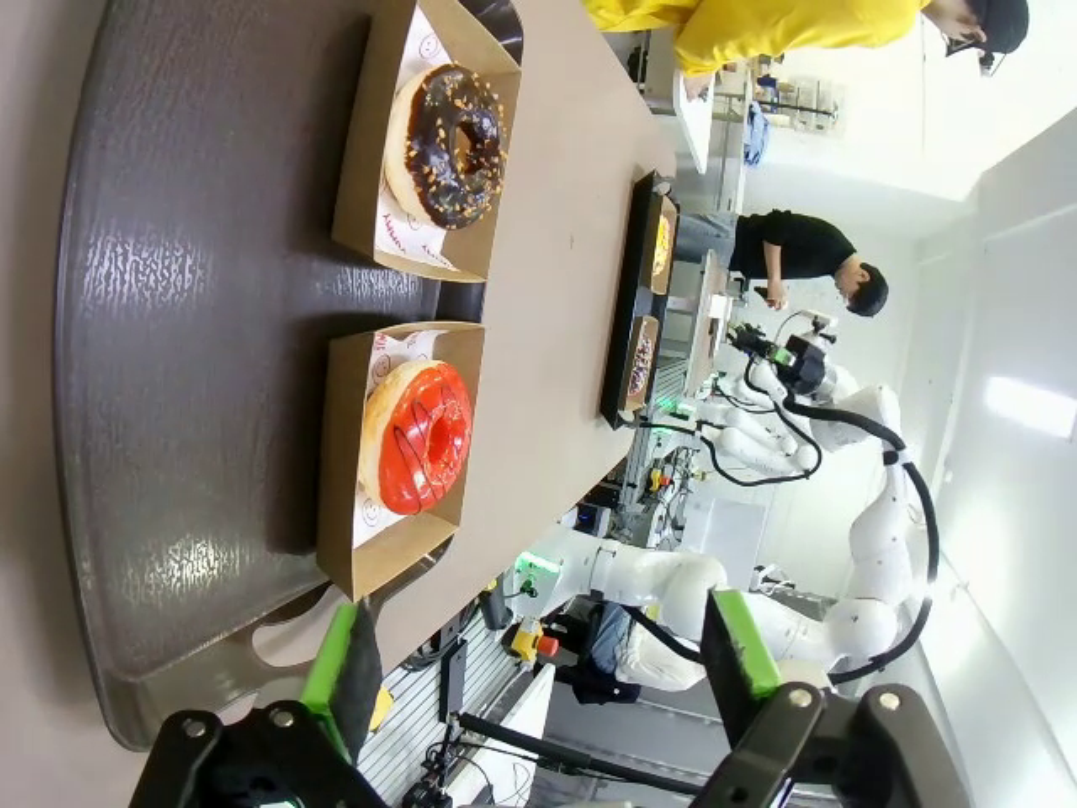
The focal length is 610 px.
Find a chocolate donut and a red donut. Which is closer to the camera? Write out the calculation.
Chocolate donut: at (443, 142), depth ≈ 28.7 cm
Red donut: at (416, 419), depth ≈ 32.8 cm
Compare the depths: 28.7 < 32.8
Answer: chocolate donut
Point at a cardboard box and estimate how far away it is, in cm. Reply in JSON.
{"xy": [468, 42], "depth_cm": 29.7}
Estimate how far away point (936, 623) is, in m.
2.789
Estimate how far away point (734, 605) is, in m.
0.124
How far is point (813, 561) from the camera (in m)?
4.120
